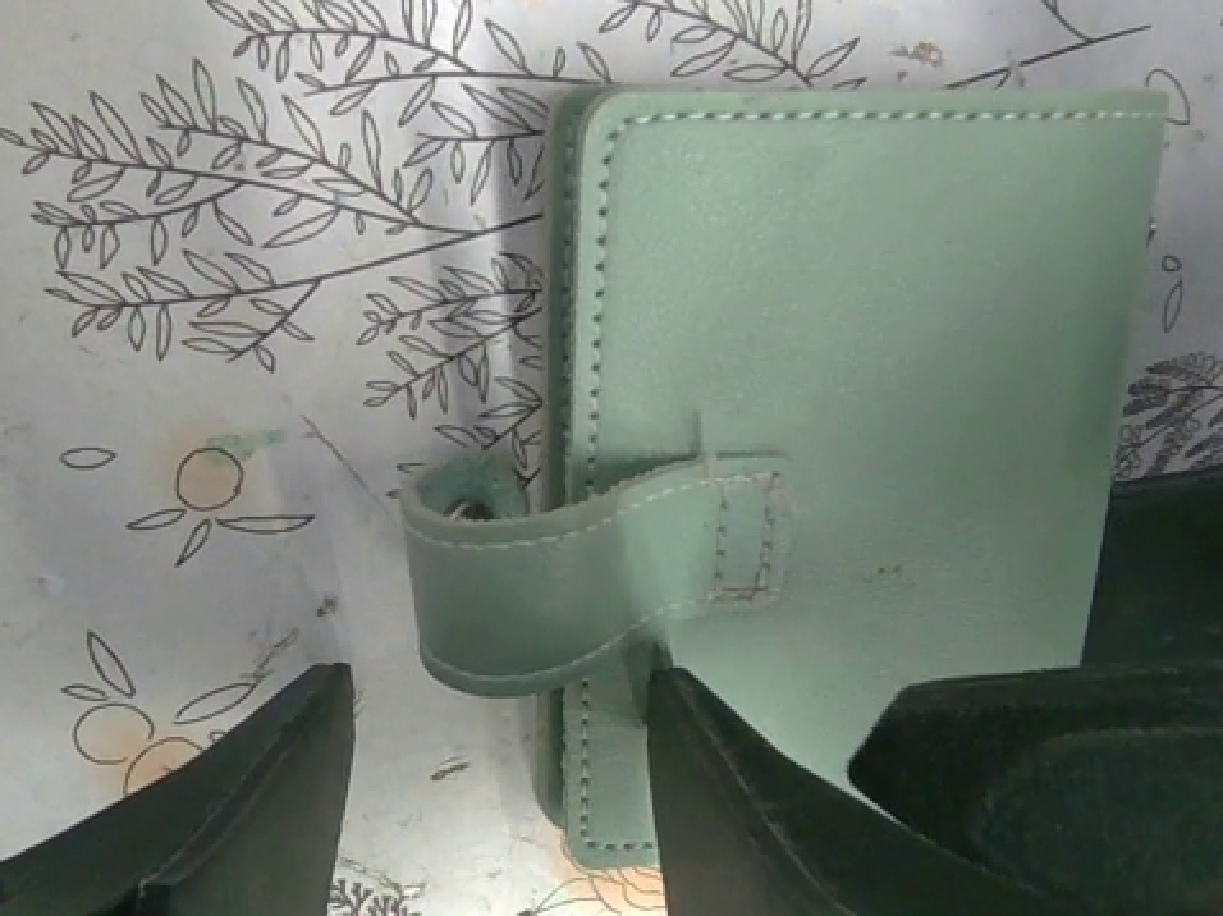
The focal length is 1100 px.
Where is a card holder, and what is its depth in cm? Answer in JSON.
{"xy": [848, 280], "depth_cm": 13.6}
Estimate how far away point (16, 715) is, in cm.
14.1
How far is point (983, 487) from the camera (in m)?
0.15
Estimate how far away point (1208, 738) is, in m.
0.10
